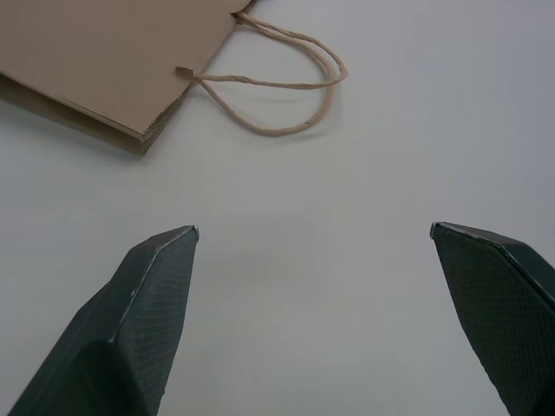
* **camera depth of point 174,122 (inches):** 7
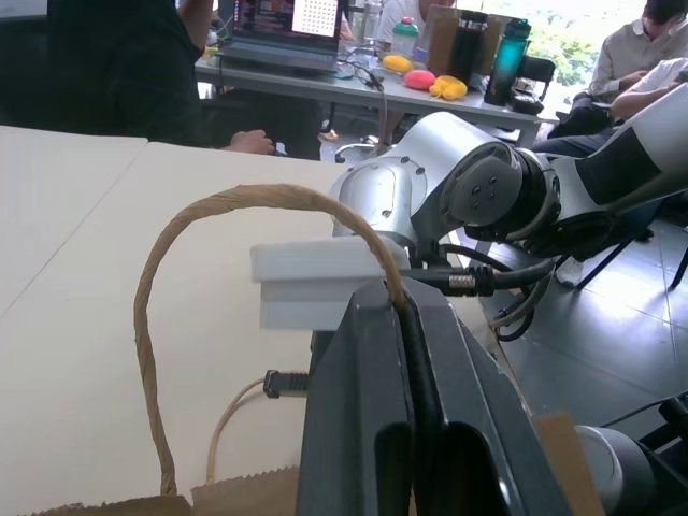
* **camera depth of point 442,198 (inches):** 10
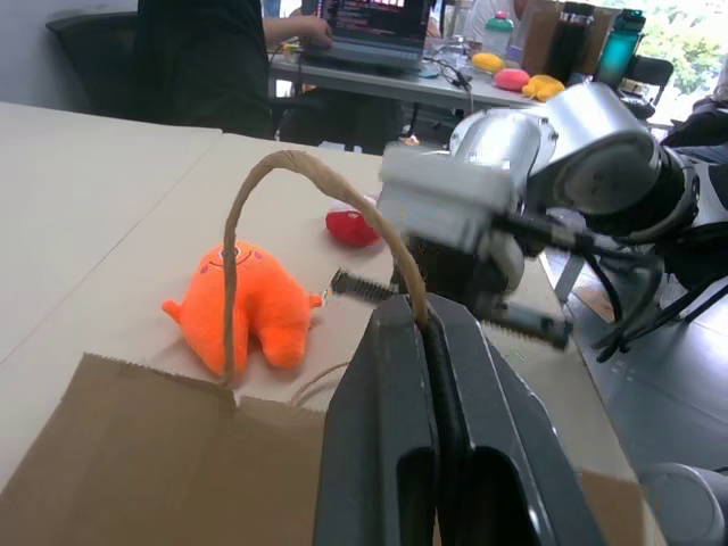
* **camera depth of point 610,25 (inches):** 39
